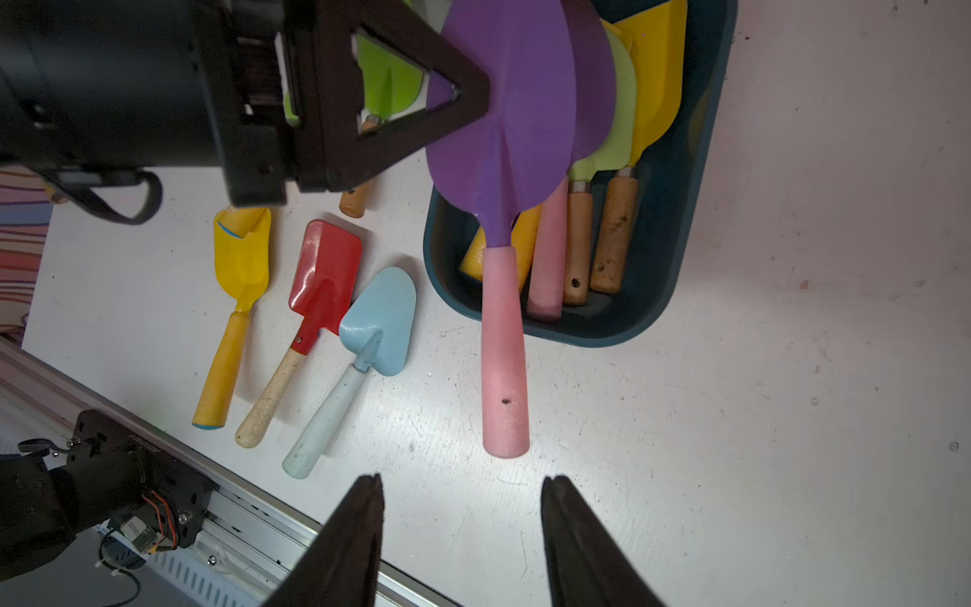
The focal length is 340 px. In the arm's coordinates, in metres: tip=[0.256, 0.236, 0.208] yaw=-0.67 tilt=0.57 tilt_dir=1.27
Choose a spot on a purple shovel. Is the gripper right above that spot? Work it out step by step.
Purple shovel: at (498, 225)
Going straight down, the gripper lands at: (506, 419)
Error right in the image ≈ -0.004 m
Error up in the image ≈ 0.094 m
Image right, in the arm's axes = (cos(yaw), sin(yaw)) = (cos(-0.67), sin(-0.67)) = (0.784, -0.621)
Image up, in the arm's axes = (-sin(yaw), cos(yaw)) = (0.621, 0.784)
Move = error right * image right + error up * image up = -0.004 * (0.784, -0.621) + 0.094 * (0.621, 0.784) = (0.055, 0.076) m
New position = tip + move = (0.256, 0.236) + (0.055, 0.076) = (0.311, 0.312) m
Length of the move = sqrt(0.055^2 + 0.076^2) = 0.094 m
Lined up (within 0.02 m)? 0.094 >= 0.02, so no
